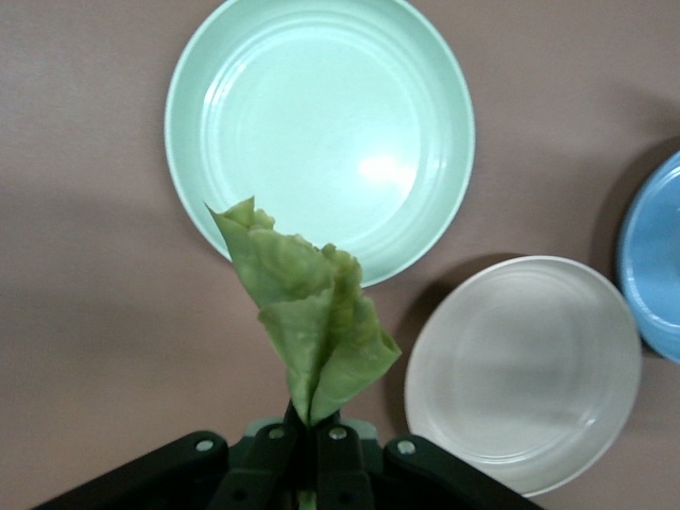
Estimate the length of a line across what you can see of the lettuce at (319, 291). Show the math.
Actual size ~ 3.2 cm
Opposite edges: (258, 318), (361, 273)
Size in the image = sqrt((361 - 258)**2 + (318 - 273)**2) = 112 px
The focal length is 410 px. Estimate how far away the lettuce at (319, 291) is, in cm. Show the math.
Depth = focal length * actual size / size in the image = 410 * 3.2 / 112 = 11.7 cm
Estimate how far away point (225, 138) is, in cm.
26.6
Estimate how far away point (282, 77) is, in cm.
26.9
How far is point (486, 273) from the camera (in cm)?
29.3
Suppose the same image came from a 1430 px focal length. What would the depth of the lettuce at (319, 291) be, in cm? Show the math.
Depth = focal length * actual size / size in the image = 1430 * 3.2 / 112 = 40.9 cm
